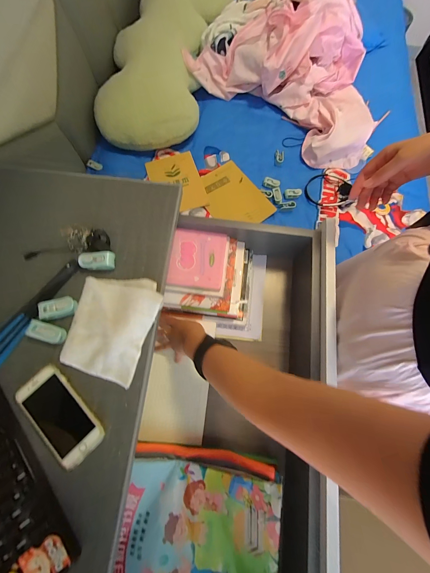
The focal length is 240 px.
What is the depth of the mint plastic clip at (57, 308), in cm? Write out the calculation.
Edge pixels: (38, 312), (77, 304)
Real size across the view ~ 6.6 cm
Apparent size = sqrt((77 - 38)**2 + (312 - 304)**2) = 40 px
Distance from the camera = focal length * real size / apparent size = 240 * 6.6 / 40 = 39.6 cm
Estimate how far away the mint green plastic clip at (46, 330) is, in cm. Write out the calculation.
Edge pixels: (27, 327), (65, 339)
Real size across the view ~ 6.3 cm
Apparent size = sqrt((65 - 27)**2 + (339 - 327)**2) = 40 px
Distance from the camera = focal length * real size / apparent size = 240 * 6.3 / 40 = 37.8 cm
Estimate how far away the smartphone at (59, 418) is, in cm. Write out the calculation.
Edge pixels: (30, 379), (88, 455)
Real size across the view ~ 14.1 cm
Apparent size = sqrt((88 - 30)**2 + (455 - 379)**2) = 96 px
Distance from the camera = focal length * real size / apparent size = 240 * 14.1 / 96 = 35.2 cm
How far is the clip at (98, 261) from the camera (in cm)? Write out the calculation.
Edge pixels: (77, 261), (115, 261)
Real size across the view ~ 6.5 cm
Apparent size = 115 - 77 = 38 px
Distance from the camera = focal length * real size / apparent size = 240 * 6.5 / 38 = 41.1 cm
